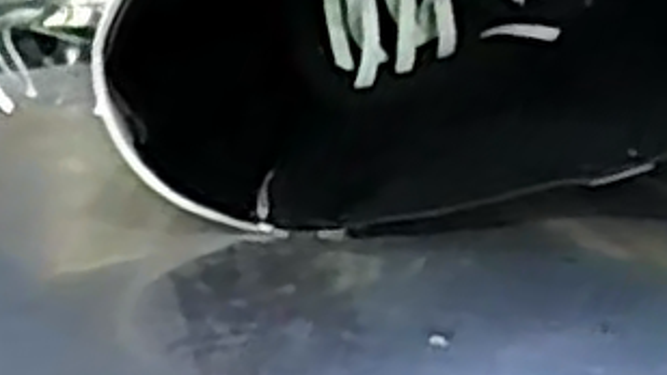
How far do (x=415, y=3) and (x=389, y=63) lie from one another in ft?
0.080

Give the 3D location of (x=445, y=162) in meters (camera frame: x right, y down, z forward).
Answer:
(0.040, -0.009, 0.482)

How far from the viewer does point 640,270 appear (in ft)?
1.615

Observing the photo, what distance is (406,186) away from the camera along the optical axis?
47.6 centimetres

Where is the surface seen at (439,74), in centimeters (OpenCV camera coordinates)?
(3.9, -4.2, 50.2)

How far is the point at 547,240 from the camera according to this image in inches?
18.86

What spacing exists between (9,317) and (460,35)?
0.192 meters

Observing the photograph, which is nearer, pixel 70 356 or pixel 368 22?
pixel 70 356

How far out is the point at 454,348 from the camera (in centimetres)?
42.3

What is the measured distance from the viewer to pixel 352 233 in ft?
1.536

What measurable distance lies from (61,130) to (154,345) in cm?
12.1

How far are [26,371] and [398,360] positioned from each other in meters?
0.115

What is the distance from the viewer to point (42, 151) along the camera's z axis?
1.676 ft

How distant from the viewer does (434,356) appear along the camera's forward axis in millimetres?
421

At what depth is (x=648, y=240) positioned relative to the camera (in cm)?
49.1

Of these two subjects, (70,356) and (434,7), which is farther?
(434,7)

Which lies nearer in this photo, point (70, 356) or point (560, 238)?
point (70, 356)

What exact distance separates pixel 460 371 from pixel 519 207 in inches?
3.16

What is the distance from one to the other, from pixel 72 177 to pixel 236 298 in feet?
0.315

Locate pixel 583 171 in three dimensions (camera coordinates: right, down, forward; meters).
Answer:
(0.087, -0.006, 0.471)

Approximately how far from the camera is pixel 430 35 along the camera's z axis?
0.501 meters
